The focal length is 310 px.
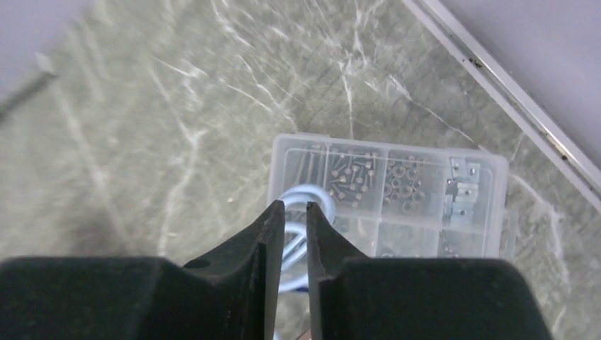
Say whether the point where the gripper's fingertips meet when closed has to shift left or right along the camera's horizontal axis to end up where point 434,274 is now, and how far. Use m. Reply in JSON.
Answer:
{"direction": "right", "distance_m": 0.019}

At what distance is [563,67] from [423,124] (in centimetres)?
13.6

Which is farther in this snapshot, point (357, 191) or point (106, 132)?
point (106, 132)

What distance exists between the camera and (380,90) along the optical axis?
1.010ft

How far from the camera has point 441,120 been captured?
301 millimetres

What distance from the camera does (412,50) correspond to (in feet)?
1.00

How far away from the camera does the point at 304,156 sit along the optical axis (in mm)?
317

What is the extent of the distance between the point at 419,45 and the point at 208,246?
30.0 cm

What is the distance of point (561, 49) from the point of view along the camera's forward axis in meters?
0.28

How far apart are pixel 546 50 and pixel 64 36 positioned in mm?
506

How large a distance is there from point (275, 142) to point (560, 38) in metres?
0.29

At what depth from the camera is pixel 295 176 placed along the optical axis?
0.32 metres

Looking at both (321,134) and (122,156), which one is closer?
(321,134)

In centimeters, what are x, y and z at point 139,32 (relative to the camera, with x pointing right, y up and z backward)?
(-18.4, 15.0, -33.5)

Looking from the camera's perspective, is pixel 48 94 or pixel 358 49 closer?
pixel 358 49

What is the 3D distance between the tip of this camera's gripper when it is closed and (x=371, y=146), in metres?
0.18

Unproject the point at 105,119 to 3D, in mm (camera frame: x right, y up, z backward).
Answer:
(-224, 55, -341)

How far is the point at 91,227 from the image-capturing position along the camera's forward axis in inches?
13.54

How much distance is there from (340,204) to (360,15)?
0.631 ft

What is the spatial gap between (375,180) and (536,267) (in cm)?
17.4

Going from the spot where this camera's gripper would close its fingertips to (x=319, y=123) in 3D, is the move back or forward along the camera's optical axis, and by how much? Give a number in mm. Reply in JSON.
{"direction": "forward", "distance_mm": 166}

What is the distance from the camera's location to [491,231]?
29.7 centimetres

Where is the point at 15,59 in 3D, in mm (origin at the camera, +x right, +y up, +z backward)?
(-319, 120, -334)

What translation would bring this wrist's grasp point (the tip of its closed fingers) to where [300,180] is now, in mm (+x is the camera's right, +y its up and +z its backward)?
(0, 6, -169)

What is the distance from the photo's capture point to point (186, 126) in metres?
0.33
